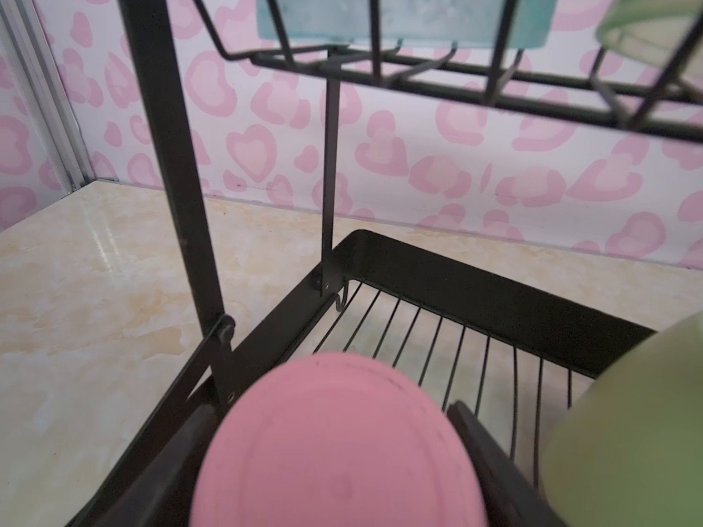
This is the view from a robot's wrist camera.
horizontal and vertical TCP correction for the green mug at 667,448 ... Right: 12.1 centimetres, then down: 2.3 centimetres
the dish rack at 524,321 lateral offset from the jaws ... Right: 13.7 centimetres
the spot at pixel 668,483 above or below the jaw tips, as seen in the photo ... Below
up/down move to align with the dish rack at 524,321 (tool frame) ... Down: 5.5 centimetres
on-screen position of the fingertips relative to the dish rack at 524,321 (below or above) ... Below
